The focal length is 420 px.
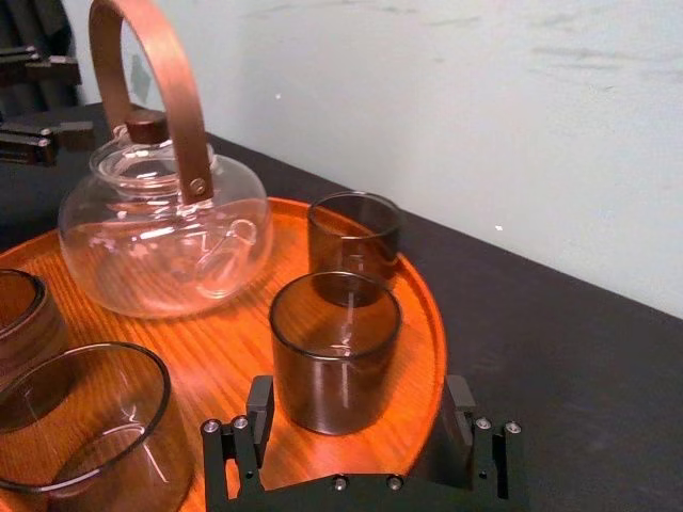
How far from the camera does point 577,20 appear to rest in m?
0.284

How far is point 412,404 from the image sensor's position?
0.234 metres

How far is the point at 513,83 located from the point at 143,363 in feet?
1.058

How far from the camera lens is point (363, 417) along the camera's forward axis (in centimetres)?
21.3

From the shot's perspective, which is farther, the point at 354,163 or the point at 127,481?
the point at 354,163

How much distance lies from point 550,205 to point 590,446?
7.83 inches

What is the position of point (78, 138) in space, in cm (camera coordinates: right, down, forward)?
(-17.6, -8.3, 27.7)

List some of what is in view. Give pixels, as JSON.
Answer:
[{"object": "glass", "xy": [333, 347]}]

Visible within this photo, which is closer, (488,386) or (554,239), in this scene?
(488,386)

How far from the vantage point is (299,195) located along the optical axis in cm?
46.2

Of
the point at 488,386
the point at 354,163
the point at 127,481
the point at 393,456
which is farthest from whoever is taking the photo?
the point at 354,163

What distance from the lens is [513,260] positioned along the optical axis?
36.5cm

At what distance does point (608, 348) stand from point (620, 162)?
135 mm

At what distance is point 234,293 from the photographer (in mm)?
281

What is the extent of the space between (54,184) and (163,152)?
11.39 inches

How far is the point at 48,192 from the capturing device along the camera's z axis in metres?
0.452

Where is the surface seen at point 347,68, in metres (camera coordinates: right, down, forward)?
(0.004, -0.197, 0.425)

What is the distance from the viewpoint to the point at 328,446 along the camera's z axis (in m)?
0.213
